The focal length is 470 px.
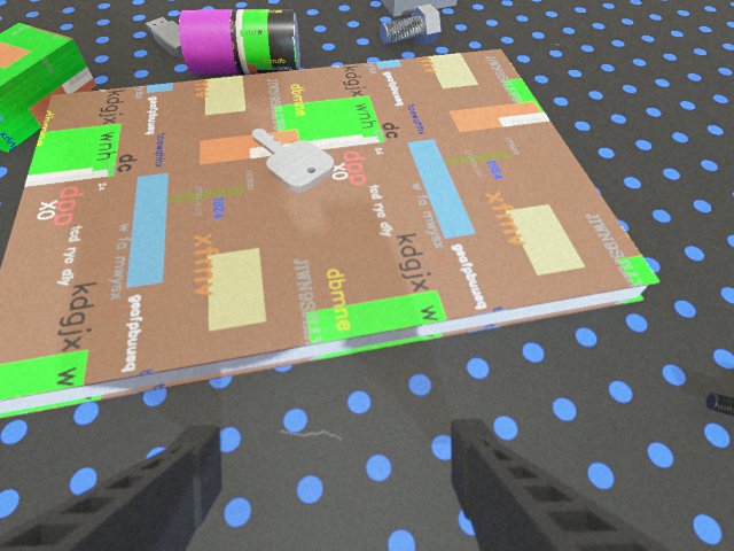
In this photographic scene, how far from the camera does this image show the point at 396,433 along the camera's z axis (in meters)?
0.158

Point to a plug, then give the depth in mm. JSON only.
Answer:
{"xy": [166, 36], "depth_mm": 284}

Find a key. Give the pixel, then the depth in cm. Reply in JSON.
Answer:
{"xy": [295, 162], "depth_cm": 20.9}

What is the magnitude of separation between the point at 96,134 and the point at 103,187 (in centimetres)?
3.8

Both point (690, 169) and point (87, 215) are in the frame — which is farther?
point (690, 169)

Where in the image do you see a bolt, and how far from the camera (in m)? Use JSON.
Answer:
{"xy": [414, 26], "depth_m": 0.289}

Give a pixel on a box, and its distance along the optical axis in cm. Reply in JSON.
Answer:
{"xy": [34, 78], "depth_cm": 23.4}

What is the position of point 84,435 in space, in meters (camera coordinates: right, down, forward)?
(-0.094, 0.053, 0.156)

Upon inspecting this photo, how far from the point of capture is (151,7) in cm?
32.2

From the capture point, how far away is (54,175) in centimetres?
20.7

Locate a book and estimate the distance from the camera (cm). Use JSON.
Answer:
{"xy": [271, 269], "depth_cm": 18.0}

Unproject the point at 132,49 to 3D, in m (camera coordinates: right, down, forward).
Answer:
(-0.146, -0.140, 0.291)

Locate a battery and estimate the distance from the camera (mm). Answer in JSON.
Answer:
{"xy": [240, 41], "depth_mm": 252}

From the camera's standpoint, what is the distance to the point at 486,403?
164 millimetres

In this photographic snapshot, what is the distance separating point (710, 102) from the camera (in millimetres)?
268

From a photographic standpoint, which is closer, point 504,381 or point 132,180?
point 504,381

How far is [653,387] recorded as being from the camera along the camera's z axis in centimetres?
16.9

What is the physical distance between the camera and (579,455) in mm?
155

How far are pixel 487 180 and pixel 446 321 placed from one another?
2.92 inches

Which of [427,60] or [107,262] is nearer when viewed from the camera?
[107,262]

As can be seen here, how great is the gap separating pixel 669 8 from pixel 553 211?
249 mm

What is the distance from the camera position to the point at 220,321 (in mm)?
166

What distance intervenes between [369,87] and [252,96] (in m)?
0.061
